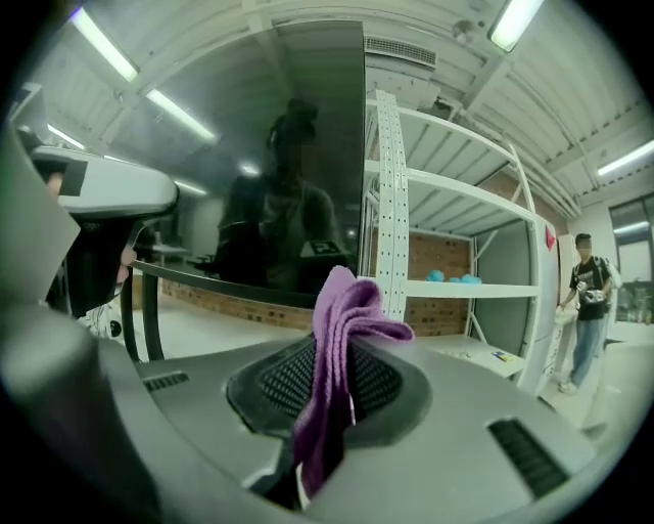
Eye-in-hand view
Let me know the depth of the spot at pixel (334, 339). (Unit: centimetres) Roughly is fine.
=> about 9 cm
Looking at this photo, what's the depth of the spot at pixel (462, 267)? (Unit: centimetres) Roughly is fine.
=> about 130 cm
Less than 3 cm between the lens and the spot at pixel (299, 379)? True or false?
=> false
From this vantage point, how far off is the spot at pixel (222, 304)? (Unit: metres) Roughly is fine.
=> about 1.22 m
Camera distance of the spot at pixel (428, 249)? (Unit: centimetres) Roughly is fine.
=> about 134 cm
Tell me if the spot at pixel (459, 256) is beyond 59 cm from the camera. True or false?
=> true
